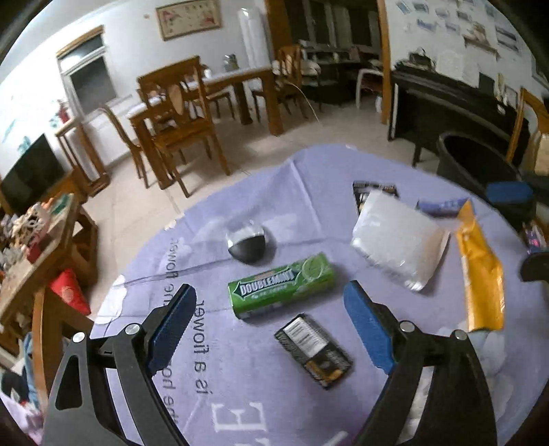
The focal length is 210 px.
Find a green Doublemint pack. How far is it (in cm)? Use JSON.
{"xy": [281, 285], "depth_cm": 15.1}
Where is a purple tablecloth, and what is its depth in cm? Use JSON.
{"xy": [240, 395], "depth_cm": 12.3}
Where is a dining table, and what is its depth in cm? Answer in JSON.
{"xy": [243, 75], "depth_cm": 150.0}
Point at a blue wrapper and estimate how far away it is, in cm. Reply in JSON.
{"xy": [439, 208], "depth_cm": 19.0}
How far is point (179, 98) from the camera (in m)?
1.12
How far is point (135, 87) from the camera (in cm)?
210.9
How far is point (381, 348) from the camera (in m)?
0.07
